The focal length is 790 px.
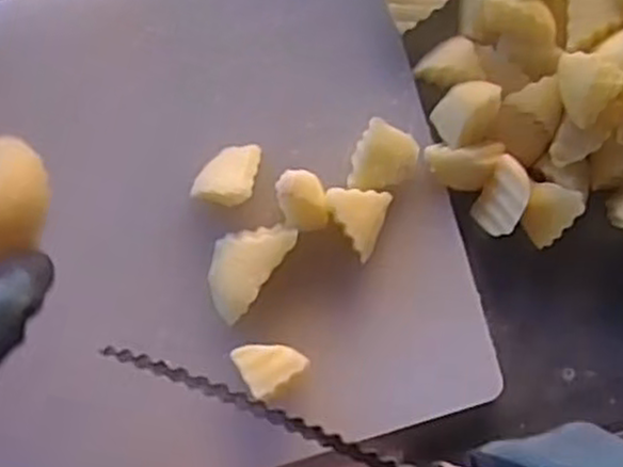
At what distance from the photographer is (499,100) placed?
0.377 m

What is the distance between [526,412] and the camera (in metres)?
0.395

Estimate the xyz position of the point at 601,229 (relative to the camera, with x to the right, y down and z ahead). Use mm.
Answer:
(151, -2, 406)

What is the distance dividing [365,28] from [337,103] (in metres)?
0.041

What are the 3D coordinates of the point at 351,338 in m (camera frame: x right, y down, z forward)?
(0.019, 0.051, 0.381)

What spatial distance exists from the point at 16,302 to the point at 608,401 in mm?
289

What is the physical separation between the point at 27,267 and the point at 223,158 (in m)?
0.127

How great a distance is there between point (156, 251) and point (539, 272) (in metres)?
0.192

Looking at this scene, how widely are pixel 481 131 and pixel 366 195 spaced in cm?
6.8

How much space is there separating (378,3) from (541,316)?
0.178m

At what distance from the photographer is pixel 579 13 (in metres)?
0.372

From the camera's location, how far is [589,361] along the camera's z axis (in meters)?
0.399

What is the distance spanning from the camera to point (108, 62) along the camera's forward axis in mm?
392

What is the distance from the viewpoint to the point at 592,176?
0.394 metres

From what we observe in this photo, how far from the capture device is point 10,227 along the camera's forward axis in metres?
0.281

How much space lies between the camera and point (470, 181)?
389 millimetres

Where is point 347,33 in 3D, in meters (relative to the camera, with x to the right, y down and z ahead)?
(0.018, -0.099, 0.391)

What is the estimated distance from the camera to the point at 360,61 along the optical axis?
0.391 meters
